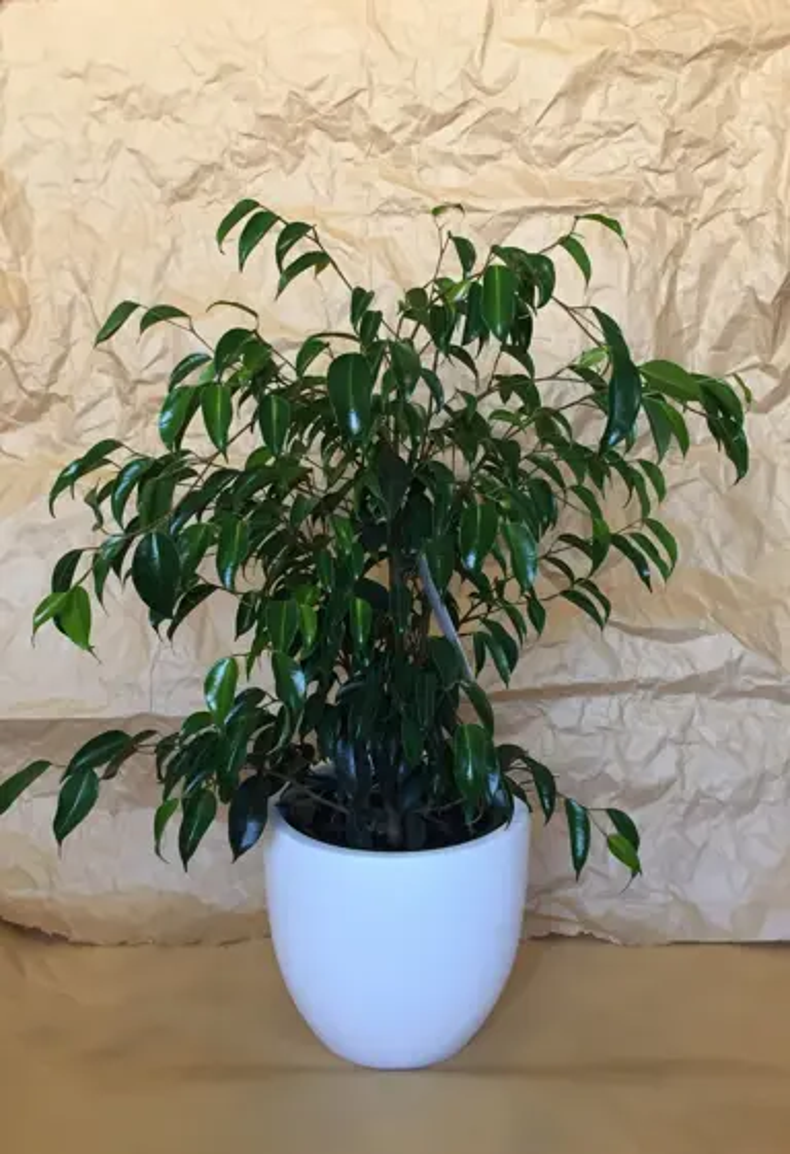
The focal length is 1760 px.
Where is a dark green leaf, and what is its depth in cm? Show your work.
Position in the image: (620, 385)
Edges: (605, 313), (624, 439)
Size in pixels = √((624 − 605)² + (439 − 313)²) = 127 px
Actual size ≈ 6.8 cm
Depth = focal length × actual size ÷ size in pixels = 1760 × 6.8 ÷ 127 = 94.2 cm
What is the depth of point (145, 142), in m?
1.253
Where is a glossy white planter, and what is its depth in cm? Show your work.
Position in the image: (396, 939)
Edges: (274, 947), (519, 930)
Size in pixels = √((519 − 274)² + (947 − 930)²) = 246 px
Actual size ≈ 15.7 cm
Depth = focal length × actual size ÷ size in pixels = 1760 × 15.7 ÷ 246 = 112.3 cm
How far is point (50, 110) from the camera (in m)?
1.250
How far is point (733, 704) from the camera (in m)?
1.309
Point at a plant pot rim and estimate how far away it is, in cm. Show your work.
Position in the image: (391, 854)
Edges: (282, 836), (527, 819)
Size in pixels = √((527 − 282)² + (836 − 819)²) = 246 px
Actual size ≈ 16.1 cm
Depth = focal length × actual size ÷ size in pixels = 1760 × 16.1 ÷ 246 = 115.2 cm
